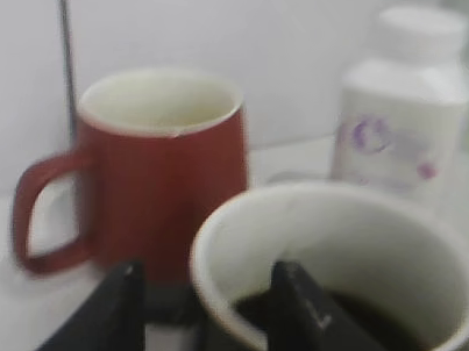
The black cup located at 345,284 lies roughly 0.10 m from the fingertips.
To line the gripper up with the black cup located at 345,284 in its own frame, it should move 0.05 m to the right and 0.04 m down.
